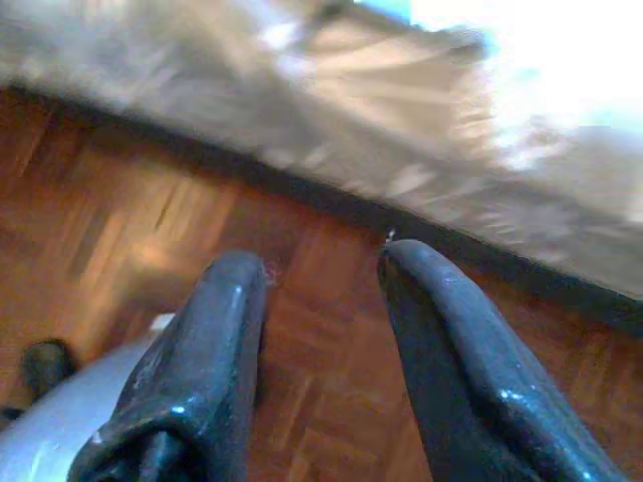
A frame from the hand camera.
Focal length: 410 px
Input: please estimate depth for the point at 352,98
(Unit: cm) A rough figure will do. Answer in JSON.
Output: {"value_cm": 28}
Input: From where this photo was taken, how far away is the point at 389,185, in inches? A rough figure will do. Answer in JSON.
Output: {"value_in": 15}
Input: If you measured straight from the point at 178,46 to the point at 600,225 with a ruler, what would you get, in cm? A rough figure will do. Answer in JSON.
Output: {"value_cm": 35}
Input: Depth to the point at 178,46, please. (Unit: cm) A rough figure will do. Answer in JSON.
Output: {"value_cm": 29}
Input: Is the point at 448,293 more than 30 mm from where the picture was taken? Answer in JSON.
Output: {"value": true}
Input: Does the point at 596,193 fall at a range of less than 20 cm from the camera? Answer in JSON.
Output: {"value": false}
